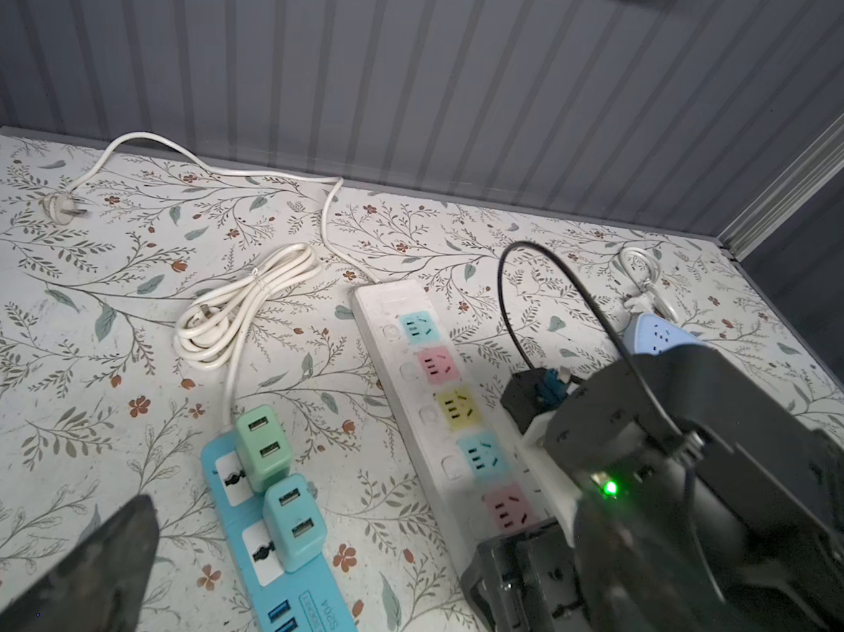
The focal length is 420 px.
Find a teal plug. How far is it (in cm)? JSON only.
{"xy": [262, 445], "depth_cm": 26.9}
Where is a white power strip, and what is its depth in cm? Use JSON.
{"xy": [482, 489], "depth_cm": 33.2}
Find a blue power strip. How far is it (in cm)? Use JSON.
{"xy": [299, 606], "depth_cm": 25.7}
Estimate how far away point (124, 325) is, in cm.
38.9
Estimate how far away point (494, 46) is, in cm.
52.7
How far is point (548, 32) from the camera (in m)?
0.518
